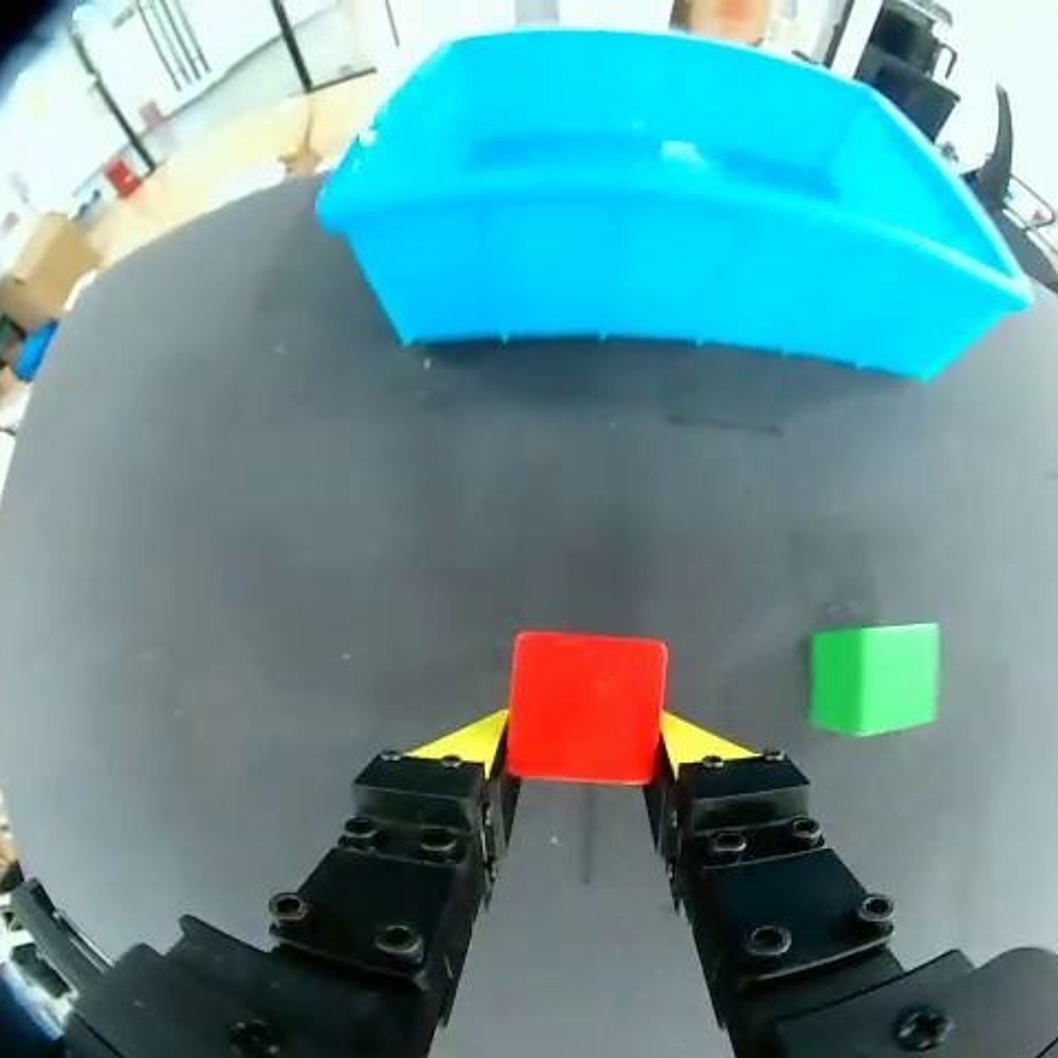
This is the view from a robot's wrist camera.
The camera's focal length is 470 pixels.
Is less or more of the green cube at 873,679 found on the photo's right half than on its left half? more
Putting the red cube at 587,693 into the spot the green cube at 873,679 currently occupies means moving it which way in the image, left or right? right
